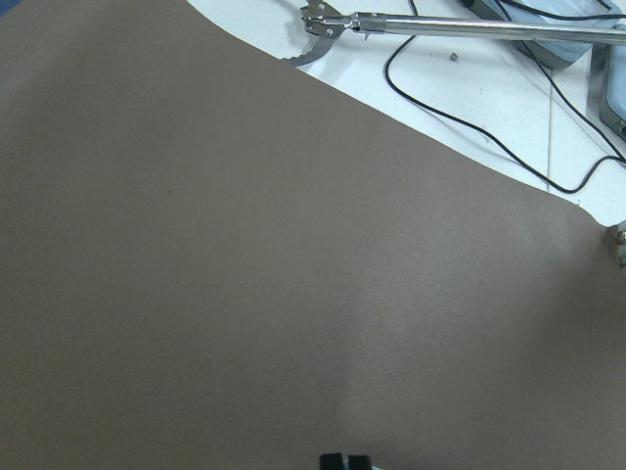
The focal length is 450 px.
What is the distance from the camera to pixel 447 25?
1.556 ft

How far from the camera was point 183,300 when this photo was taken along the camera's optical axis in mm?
186

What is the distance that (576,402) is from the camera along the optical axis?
22.4 cm

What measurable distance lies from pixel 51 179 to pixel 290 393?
0.439 ft

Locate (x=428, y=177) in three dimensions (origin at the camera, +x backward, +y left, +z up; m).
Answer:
(-0.265, -0.067, 0.035)

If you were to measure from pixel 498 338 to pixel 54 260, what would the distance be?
0.204 metres

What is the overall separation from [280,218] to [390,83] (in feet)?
0.971

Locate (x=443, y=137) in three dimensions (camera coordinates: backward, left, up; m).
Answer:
(-0.450, -0.129, 0.099)

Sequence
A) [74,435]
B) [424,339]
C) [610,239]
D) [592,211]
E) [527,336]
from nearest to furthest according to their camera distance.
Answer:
[74,435] < [424,339] < [527,336] < [610,239] < [592,211]

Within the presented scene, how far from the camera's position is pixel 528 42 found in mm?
552

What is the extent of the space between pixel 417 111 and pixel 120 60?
302 mm

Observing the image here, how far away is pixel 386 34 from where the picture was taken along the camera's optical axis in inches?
19.54

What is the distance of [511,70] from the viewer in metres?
0.543

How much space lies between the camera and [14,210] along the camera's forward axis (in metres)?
0.181

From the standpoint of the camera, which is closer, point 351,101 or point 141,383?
point 141,383

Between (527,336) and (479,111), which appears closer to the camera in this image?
(527,336)

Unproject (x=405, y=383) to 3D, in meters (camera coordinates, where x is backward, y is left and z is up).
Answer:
(-0.200, -0.040, -0.064)

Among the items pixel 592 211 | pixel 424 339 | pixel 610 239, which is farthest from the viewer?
pixel 592 211

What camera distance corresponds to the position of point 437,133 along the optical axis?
45.0cm

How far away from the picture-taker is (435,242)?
0.243 m

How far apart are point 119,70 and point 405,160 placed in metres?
0.161

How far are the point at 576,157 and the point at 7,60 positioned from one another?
522 millimetres
